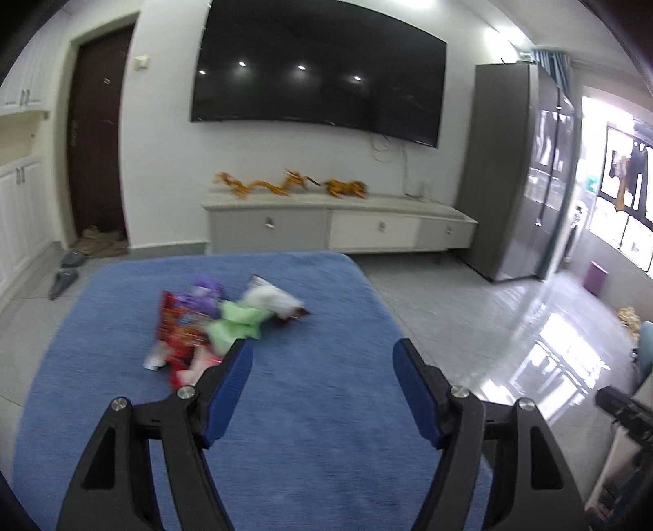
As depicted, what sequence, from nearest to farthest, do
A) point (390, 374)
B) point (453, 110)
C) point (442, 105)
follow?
point (390, 374) → point (442, 105) → point (453, 110)

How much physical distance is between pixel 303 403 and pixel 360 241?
4.079ft

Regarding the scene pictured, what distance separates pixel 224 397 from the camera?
79 millimetres

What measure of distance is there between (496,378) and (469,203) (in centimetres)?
140.0

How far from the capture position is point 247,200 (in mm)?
1146

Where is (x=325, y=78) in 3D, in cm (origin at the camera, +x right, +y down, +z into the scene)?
(1.5, -107.7, 106.3)

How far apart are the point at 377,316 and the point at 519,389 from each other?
0.971 m

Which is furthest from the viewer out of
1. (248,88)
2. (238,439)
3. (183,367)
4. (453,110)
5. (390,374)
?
(453,110)

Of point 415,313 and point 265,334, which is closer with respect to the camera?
point 265,334

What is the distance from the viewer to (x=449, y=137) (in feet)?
4.999

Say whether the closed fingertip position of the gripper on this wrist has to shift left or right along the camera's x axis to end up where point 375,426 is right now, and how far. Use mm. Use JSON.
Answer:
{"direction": "right", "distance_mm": 55}

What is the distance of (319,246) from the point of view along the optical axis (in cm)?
134.9

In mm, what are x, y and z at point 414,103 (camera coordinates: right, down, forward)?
(585, -1101, 1253)

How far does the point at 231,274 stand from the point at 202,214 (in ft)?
3.581

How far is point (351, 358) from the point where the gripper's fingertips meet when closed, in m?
0.195

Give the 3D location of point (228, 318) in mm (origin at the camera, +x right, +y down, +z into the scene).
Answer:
(-117, 54, 294)

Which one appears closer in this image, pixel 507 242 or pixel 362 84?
pixel 362 84

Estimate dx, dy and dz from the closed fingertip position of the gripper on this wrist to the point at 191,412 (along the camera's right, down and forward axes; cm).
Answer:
(-4.4, 1.1, -6.4)

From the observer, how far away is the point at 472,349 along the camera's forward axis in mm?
984

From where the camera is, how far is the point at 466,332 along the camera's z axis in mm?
1089

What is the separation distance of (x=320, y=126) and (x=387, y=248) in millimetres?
846

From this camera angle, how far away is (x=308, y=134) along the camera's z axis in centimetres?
127.6

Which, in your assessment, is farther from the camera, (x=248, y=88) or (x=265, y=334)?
(x=248, y=88)

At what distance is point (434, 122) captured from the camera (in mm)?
1351

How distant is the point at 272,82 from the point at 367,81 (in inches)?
21.75

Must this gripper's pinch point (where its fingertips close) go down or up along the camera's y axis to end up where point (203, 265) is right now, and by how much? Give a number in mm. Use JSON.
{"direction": "up", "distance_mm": 54}

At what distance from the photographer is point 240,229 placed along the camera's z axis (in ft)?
3.821
